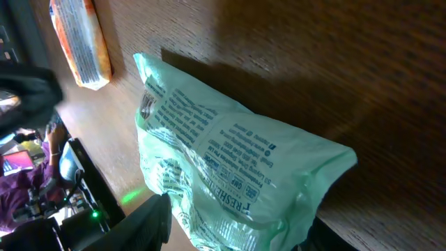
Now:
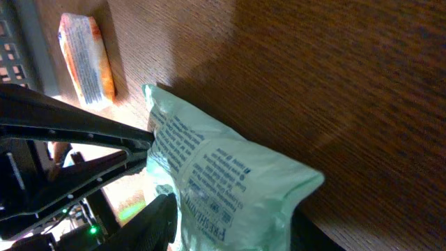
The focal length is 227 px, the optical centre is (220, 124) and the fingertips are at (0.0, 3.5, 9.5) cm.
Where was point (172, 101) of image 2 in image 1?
[171, 72]
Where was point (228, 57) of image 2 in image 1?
[231, 18]
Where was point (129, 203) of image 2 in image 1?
[129, 186]
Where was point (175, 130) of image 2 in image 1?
[180, 104]
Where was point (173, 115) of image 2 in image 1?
[175, 88]
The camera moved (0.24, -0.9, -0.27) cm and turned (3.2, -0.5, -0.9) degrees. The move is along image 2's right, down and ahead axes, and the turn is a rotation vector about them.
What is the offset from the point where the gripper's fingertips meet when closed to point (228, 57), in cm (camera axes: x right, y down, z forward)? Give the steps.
Match in image 1: (231, 18)
Lens distortion: small
With the camera's turn undone = (231, 18) rotated by (-3.2, 0.5, 0.9) degrees = (234, 33)
Shift in y = 33 - 57 = -24 px
Pixels from centre = 33 - 124 = -91 px
Depth = (focal length * move down - pixels from centre * move ahead) / shift = (227 * (-0.9) - (-91) * (-0.27)) / (-24) = (-204.3 - 24.57) / (-24) = -228.87 / (-24) = 9.5 cm
Right of the camera = (x - centre x) * depth / focal length = (228 - 220) * 9.5 / 227 = 0.3 cm
Down from the camera = (y - centre y) * depth / focal length = (57 - 124) * 9.5 / 227 = -2.8 cm
Offset = (right, down, depth) - fingertips = (0.3, -2.8, 9.5) - (0.0, 3.5, 9.5) = (0.3, -6.3, 0.0) cm
Between the fingers? no
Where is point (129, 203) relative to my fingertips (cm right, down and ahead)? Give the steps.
Match in image 1: (129, 186)
Lens distortion: small
With the camera's turn undone = (129, 186) rotated by (-3.2, 0.5, 0.9) degrees = (129, 198)
Shift in y = 198 - 203 = -5 px, too small to triangulate
Depth ~ 30.0 cm
Right of the camera ~ -12.2 cm
Down from the camera ~ 10.6 cm
Offset = (right, down, depth) - fingertips = (-12.2, 10.6, 30.0) - (0.0, 3.5, 9.5) = (-12.2, 7.1, 20.5) cm
Between the fingers? no
